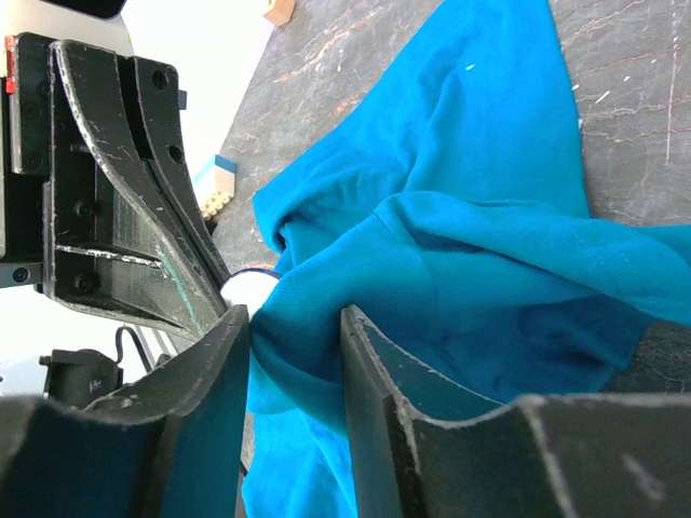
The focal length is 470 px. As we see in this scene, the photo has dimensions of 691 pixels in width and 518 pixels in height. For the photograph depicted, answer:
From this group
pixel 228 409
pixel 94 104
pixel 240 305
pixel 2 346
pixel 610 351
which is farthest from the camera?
pixel 2 346

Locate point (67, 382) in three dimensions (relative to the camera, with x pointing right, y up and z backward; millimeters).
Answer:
(-260, -116, -411)

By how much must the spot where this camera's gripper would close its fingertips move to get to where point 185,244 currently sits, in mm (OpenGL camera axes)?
(-40, 22, -10)

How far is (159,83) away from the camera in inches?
7.40

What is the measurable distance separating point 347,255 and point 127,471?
111 mm

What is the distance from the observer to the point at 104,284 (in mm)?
179

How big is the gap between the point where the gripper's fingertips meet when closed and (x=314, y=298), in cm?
1.2

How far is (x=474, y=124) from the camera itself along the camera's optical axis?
311mm

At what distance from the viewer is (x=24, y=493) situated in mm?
31

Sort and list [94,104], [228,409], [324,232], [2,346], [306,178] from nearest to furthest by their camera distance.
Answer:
1. [228,409]
2. [94,104]
3. [324,232]
4. [306,178]
5. [2,346]

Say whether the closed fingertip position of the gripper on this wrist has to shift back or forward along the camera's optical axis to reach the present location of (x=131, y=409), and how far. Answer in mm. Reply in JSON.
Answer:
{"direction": "back", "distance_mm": 82}

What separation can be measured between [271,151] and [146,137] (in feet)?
1.254

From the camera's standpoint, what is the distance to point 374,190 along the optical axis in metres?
0.348

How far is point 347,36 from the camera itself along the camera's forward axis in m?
0.502

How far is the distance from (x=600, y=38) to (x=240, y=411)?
29.2cm

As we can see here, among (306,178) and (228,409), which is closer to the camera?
(228,409)

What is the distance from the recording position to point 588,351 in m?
0.207

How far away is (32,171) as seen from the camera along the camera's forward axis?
0.161 meters

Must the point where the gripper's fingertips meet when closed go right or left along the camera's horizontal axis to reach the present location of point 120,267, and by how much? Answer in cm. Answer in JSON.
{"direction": "left", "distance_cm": 7.1}

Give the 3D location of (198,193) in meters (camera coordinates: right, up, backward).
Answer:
(-0.195, 0.086, -0.600)

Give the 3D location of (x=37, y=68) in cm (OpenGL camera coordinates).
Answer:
(-11.0, 6.8, -15.6)

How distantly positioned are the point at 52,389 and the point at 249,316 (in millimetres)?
377

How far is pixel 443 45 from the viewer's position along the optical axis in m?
0.333

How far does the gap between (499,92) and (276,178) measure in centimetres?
21.2

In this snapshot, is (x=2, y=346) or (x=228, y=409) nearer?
(x=228, y=409)

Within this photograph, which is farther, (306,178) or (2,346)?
(2,346)

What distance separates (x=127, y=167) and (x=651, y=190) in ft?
0.775
